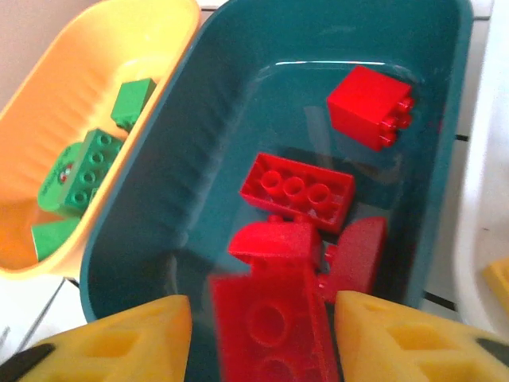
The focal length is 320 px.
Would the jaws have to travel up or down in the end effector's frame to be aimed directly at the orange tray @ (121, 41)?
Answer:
Go up.
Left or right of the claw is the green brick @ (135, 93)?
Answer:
Hmm, left.
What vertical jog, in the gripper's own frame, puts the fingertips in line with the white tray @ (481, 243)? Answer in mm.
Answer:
You'd move 24 mm down.
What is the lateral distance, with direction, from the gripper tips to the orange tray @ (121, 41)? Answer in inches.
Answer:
5.4 in left, approximately.
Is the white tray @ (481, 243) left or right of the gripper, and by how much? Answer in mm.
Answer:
For the white tray @ (481, 243): 118 mm right.
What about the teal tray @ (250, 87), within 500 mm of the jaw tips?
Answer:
Yes
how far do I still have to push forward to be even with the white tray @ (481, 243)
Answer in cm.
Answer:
Roughly 6.9 cm.
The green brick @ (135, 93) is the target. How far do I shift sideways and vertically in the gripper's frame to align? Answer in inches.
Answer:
It's 4.1 in left and 1.2 in up.
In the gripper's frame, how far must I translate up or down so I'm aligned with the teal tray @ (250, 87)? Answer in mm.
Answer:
It's 36 mm up in the gripper's frame.
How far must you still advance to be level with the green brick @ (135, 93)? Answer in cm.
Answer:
Approximately 20.8 cm.
